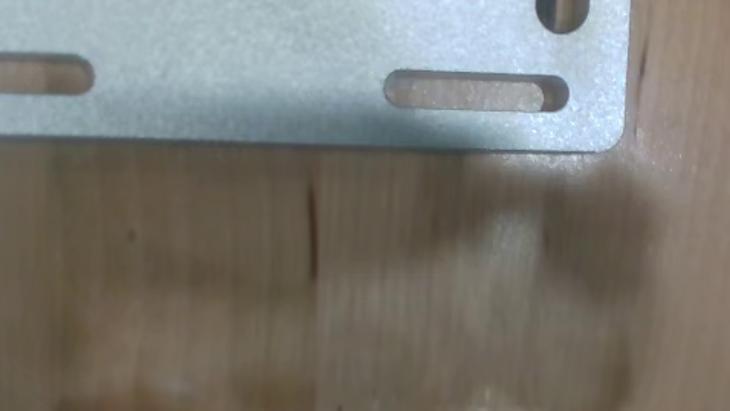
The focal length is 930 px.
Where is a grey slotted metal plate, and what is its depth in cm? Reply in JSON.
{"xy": [205, 52], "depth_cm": 14.7}
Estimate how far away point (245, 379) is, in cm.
16.1
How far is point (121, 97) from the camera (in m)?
0.146
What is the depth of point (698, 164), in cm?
16.8
